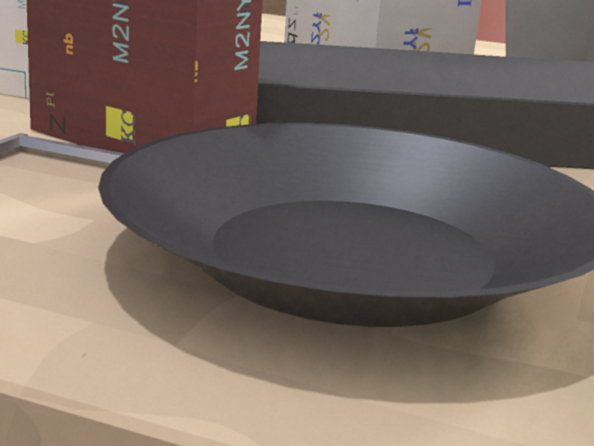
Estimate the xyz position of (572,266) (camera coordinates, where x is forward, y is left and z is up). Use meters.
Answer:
(0.242, -0.072, -0.011)

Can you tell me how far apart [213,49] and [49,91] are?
83 mm

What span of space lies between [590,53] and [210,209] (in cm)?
29.3

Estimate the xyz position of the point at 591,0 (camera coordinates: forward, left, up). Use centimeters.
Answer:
(49.1, -15.6, 11.8)

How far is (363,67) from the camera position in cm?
43.1

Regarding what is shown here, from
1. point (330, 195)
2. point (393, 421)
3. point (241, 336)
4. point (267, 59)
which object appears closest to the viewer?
point (393, 421)

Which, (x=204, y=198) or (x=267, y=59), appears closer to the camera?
(x=204, y=198)

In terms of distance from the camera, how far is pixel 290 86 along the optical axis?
15.08 inches

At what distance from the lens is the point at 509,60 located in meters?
0.476

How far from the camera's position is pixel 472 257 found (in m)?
0.284

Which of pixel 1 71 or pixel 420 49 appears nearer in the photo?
pixel 1 71

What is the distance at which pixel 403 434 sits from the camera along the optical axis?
197 mm

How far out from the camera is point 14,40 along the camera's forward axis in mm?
440

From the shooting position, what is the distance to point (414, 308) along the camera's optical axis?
22.5cm

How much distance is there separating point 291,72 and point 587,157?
133mm

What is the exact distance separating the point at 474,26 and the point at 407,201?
0.736ft

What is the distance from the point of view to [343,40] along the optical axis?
0.510m

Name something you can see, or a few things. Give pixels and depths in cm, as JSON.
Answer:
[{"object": "hex key", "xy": [57, 150], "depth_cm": 36.0}]
